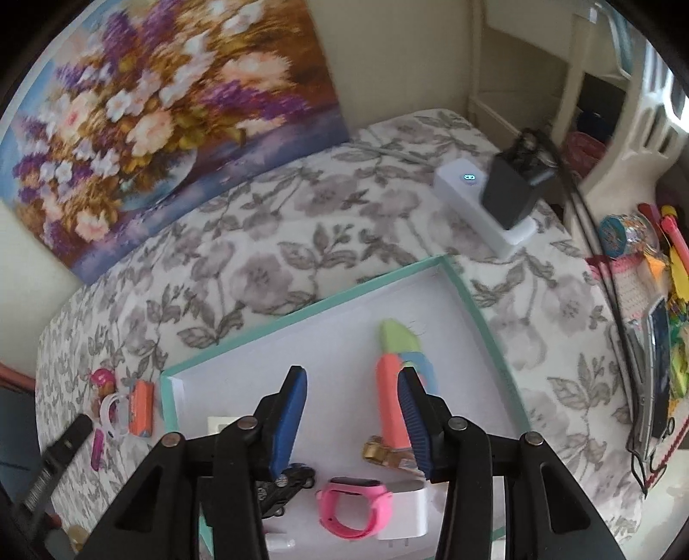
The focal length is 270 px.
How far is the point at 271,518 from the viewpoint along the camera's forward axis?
0.17 m

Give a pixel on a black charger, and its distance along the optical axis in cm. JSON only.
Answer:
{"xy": [510, 196], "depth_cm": 17.1}

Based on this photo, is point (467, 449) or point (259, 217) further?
point (259, 217)

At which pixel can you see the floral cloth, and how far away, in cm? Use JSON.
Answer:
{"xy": [302, 241], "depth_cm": 27.1}

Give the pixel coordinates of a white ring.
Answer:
(111, 407)

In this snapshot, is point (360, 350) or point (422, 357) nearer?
point (422, 357)

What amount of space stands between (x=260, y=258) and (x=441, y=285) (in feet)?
0.62

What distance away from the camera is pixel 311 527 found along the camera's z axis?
16.5 cm

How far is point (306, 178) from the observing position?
0.31 metres

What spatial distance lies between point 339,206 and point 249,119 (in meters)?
0.17

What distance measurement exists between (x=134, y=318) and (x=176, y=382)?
0.502ft

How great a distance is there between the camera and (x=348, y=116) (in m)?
0.35

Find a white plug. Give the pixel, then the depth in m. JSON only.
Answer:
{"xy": [409, 511], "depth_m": 0.139}

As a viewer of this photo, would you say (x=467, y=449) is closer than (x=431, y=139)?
Yes

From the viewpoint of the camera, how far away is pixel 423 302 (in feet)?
0.72

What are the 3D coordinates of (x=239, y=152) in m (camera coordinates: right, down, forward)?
(-0.149, -0.204, 0.294)

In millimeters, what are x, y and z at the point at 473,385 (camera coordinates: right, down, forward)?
(100, 66, 189)

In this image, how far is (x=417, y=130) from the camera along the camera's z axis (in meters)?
0.32

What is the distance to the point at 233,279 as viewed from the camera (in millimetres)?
271

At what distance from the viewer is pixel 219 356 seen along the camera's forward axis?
0.22 meters

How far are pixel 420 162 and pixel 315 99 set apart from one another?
6.24 inches
